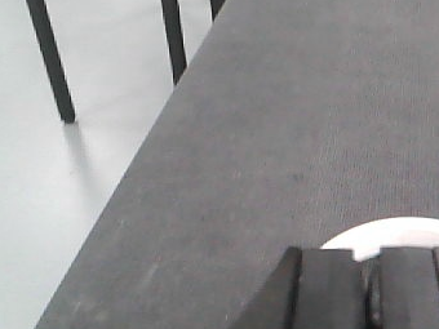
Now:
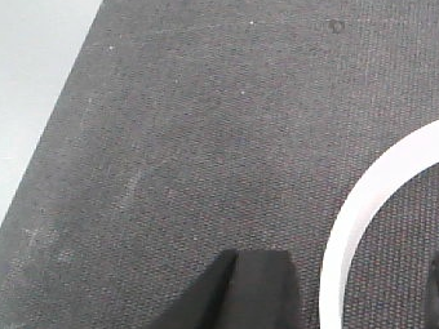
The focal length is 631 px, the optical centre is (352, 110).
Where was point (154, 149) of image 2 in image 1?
[167, 251]
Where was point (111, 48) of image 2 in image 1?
[139, 189]
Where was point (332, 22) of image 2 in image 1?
[294, 175]
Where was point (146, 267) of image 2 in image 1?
[158, 325]
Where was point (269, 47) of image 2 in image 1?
[251, 190]
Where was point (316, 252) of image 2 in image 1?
hidden
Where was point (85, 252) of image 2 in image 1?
[115, 315]
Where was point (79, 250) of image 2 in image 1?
[110, 314]
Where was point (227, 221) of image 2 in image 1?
[217, 296]
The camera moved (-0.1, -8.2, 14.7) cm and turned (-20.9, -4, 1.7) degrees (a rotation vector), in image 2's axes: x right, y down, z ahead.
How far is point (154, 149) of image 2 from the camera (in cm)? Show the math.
Same point in image 1: (167, 251)
Lens distortion: small
Corrected for the turn = (167, 251) rotated by (20.9, 4, -1.7) degrees = (217, 22)
Shift in y = 22 - 149 = -127 px
Pixels from centre = 22 - 110 = -88 px
Depth = (focal length · move down - pixels from centre · move ahead) / shift = (631 · (-8.2) - (-88) · 14.7) / (-127) = (-5174.2 - (-1293.6)) / (-127) = -3880.6 / (-127) = 30.6 cm
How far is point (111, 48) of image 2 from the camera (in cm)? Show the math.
Same point in image 1: (139, 189)
Lens distortion: small
Corrected for the turn = (139, 189) rotated by (20.9, 4, -1.7) degrees = (183, -38)
Shift in y = -38 - 48 = -86 px
Pixels from centre = -38 - 110 = -148 px
Depth = (focal length · move down - pixels from centre · move ahead) / shift = (631 · (-8.2) - (-148) · 14.7) / (-86) = (-5174.2 - (-2175.6)) / (-86) = -2998.6 / (-86) = 34.9 cm
